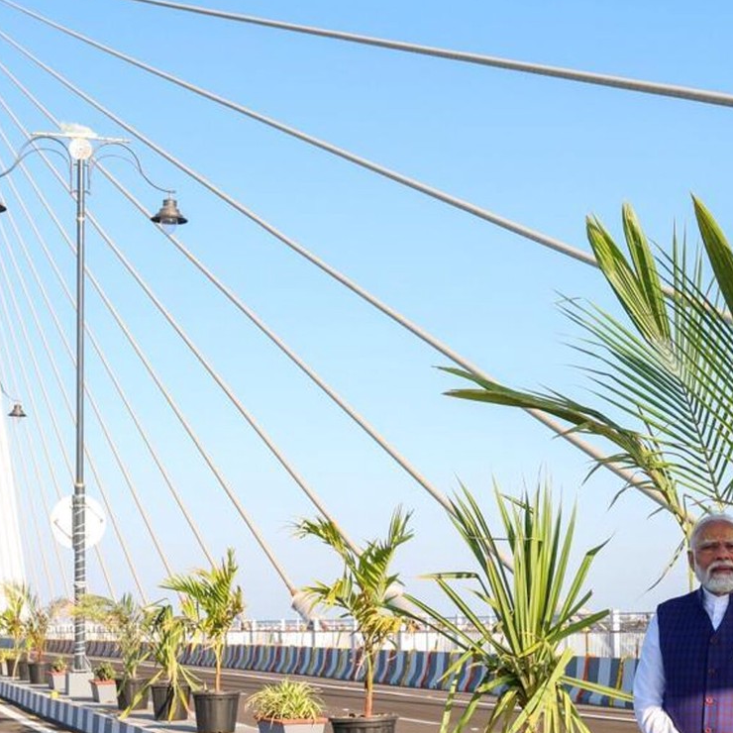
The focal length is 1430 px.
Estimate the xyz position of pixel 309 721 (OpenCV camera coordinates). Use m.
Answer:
(-0.53, 3.33, 13.23)

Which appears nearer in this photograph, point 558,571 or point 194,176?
point 558,571

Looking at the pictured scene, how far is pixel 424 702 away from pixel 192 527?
31.8 feet

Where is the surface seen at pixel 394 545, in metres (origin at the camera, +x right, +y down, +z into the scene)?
(0.23, 1.48, 11.83)

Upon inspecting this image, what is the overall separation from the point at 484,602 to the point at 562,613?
47 centimetres

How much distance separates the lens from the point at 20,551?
38.5 m

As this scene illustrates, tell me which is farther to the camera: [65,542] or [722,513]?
[65,542]

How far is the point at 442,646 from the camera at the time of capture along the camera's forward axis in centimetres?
3720

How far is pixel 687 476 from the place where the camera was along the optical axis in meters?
7.28

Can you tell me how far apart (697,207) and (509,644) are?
2.85 meters

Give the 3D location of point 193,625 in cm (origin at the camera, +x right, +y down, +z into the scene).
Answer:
(-212, 318, 1738)

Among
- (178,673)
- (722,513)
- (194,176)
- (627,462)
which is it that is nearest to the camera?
(722,513)

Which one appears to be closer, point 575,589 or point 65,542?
point 575,589

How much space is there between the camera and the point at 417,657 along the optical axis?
33876mm

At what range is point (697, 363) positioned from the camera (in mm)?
7044

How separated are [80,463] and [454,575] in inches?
626

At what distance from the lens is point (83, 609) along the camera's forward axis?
74.7 feet

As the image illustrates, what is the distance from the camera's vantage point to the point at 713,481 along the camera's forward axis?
725 cm

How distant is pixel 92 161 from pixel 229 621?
11.1 metres

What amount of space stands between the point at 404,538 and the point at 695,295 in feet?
17.6

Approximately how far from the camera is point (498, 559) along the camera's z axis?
8.43 m

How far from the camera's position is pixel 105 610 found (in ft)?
70.0

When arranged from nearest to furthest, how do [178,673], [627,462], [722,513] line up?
[722,513] < [627,462] < [178,673]
